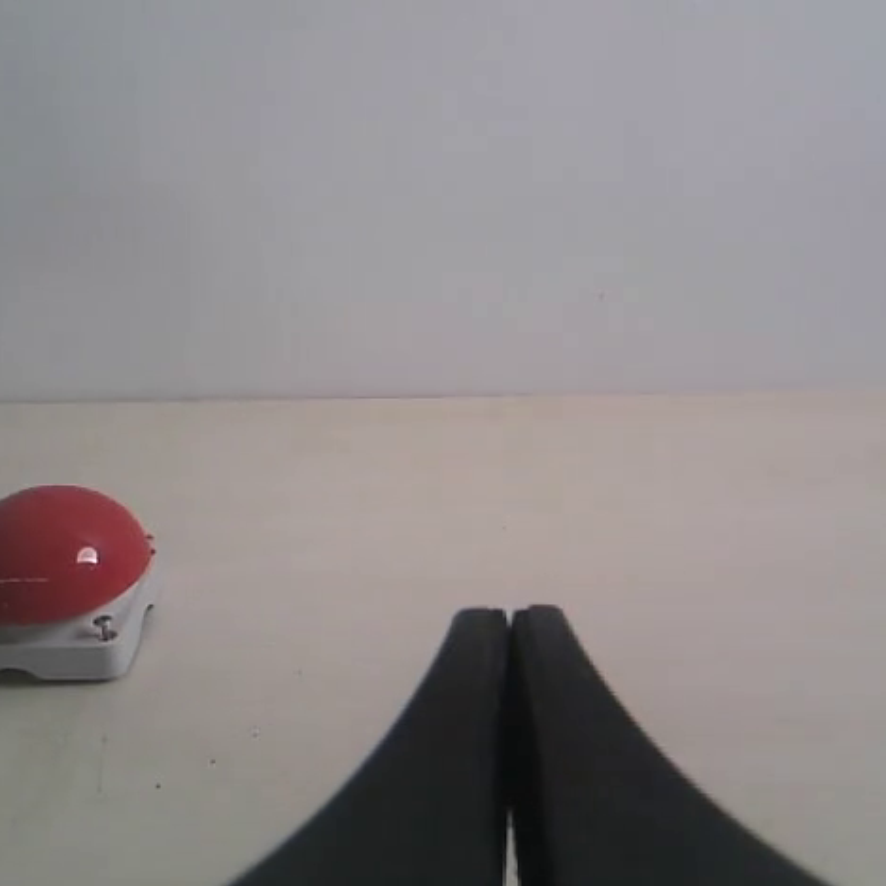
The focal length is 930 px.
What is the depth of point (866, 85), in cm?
60.4
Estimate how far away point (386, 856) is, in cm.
6.6
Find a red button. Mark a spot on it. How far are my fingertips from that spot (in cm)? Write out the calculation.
Where the fingertips would meet: pixel (511, 679), depth ≈ 12.0 cm
Red button: pixel (48, 554), depth ≈ 43.5 cm
Forward = object depth - fingertip depth = 43.5 - 12.0 = 31.5 cm
Right of the fingertips ≈ -21.1 cm
Down from the fingertips ≈ 3.0 cm
Straight-line distance = sqrt(forward^2 + right^2 + down^2) = sqrt(31.5^2 + (-21.1)^2 + 3.0^2) = 38.0 cm
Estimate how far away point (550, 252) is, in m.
0.654
